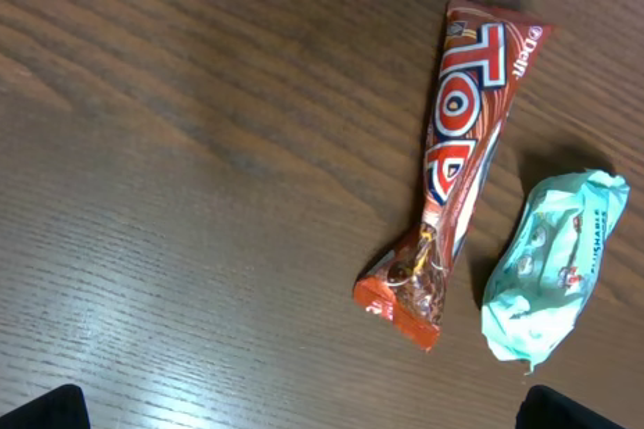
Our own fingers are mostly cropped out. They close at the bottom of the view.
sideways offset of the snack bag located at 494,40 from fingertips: right 9.3 centimeters
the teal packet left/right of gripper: right
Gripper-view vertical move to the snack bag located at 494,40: up
